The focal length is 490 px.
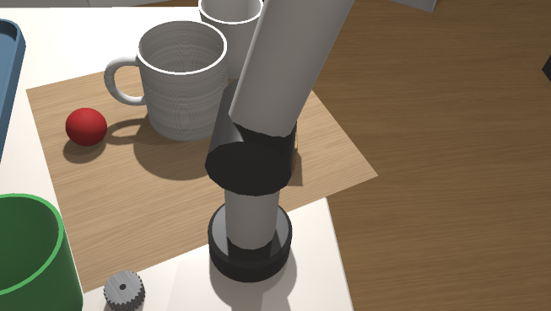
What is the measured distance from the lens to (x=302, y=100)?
294 mm

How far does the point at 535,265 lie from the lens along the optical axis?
4.879 ft

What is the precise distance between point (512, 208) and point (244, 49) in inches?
54.38

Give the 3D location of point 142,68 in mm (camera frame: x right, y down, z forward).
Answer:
(-130, -85, 486)

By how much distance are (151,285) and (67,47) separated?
35.2 centimetres

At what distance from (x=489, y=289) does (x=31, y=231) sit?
1373 mm

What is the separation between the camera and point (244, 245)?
0.416 meters

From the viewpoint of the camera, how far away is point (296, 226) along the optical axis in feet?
1.572

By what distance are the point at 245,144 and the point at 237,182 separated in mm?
40

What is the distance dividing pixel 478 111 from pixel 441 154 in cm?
31.3

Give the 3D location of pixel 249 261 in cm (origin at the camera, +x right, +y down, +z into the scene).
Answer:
(-2.2, 8.9, 41.3)

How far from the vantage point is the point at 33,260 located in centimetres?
40.6

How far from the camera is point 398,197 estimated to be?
162.8 centimetres

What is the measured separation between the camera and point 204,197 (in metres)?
0.495

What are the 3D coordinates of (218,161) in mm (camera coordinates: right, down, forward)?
(-36, 4, 318)

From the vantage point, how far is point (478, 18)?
235.8 centimetres

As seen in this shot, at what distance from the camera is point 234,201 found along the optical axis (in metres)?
0.373
